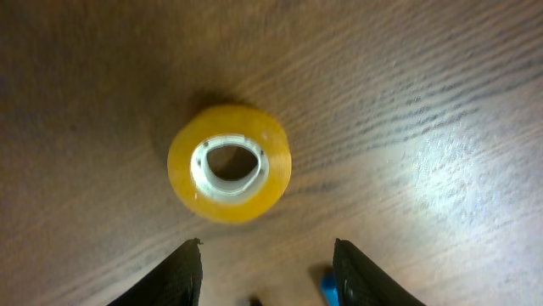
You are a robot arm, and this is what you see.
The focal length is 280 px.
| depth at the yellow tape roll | 132 millimetres |
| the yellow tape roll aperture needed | 55 millimetres |
